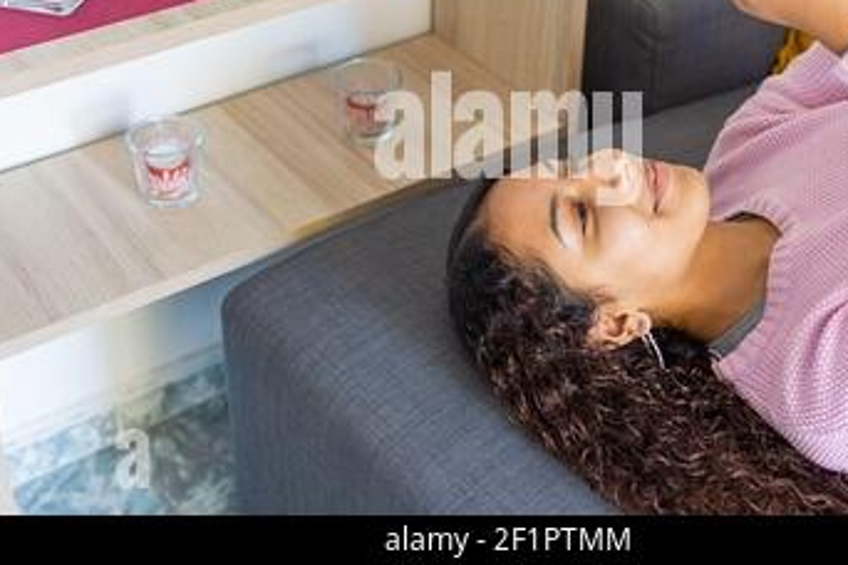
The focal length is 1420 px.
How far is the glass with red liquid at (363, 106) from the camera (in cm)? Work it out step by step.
Edge pixels: (367, 57), (367, 144)
Actual size: about 9.4 cm
Size in pixels = 144 - 57 = 87 px
Depth = focal length * actual size / size in pixels = 1420 * 9.4 / 87 = 153.4 cm
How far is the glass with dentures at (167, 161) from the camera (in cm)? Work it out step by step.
Edge pixels: (163, 117), (163, 205)
Actual size: about 8.8 cm
Size in pixels = 205 - 117 = 88 px
Depth = focal length * actual size / size in pixels = 1420 * 8.8 / 88 = 142.0 cm
